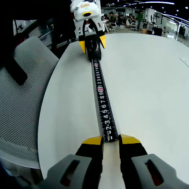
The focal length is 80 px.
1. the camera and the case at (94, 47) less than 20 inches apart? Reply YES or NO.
YES
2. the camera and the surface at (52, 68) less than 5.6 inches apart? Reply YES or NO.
NO
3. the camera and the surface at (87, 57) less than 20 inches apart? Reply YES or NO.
YES
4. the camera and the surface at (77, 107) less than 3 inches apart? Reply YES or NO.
NO
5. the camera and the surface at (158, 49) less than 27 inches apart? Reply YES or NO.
YES
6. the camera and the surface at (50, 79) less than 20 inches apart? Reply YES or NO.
YES
